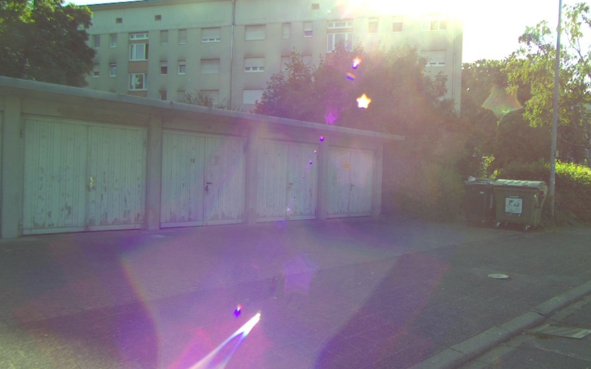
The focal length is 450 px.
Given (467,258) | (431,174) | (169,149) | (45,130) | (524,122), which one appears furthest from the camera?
(524,122)

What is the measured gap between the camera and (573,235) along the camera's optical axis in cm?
1239

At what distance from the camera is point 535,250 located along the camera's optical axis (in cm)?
971

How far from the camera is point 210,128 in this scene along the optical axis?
37.4ft

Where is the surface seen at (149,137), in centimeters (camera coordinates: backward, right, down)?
(-1033, -331, -102)

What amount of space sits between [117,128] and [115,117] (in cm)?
25

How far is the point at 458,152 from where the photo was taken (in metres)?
17.1

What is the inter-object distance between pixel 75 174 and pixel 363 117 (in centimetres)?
1108

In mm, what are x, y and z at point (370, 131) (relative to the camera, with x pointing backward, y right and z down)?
(-14310, 2381, -1610)

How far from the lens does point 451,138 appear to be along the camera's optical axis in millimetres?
19265

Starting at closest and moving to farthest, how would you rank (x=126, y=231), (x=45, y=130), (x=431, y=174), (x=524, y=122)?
1. (x=45, y=130)
2. (x=126, y=231)
3. (x=431, y=174)
4. (x=524, y=122)

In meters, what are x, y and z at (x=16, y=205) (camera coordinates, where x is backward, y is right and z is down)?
(-8.52, -5.24, 0.37)

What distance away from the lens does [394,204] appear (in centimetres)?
1598

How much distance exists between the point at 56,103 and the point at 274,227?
553 cm

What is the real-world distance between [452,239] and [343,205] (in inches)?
199

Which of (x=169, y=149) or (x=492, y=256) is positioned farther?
(x=169, y=149)

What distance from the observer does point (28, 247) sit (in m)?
7.58

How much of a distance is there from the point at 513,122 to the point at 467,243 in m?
36.3

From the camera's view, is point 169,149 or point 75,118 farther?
point 169,149

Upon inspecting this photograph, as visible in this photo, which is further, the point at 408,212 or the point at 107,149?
the point at 408,212

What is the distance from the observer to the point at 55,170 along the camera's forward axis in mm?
9117

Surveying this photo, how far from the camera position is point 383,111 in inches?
646

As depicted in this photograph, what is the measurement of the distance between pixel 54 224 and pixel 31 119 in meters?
2.04
